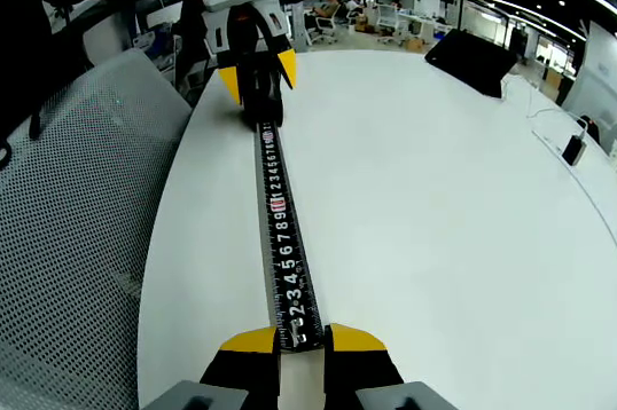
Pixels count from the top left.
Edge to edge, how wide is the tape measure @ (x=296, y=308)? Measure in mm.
I'd say 25 millimeters.
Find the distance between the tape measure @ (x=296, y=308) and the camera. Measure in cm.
Looks like 12.8 centimeters.
